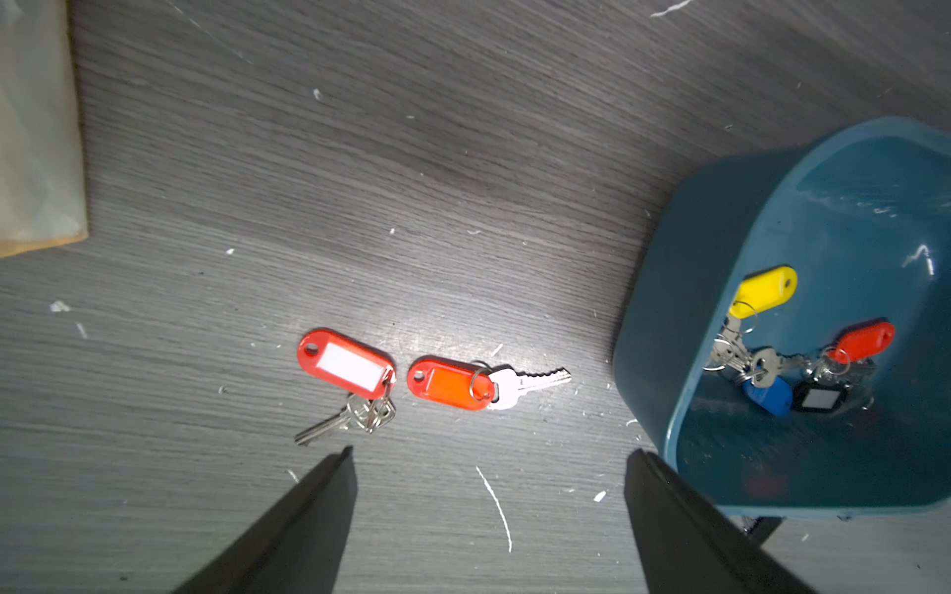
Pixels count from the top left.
the yellow-tagged key at [767, 289] horizontal offset from tool tip (cm; positive means right): 16.7
axial distance tip to the yellow-tagged key at [767, 289] (cm): 11.0
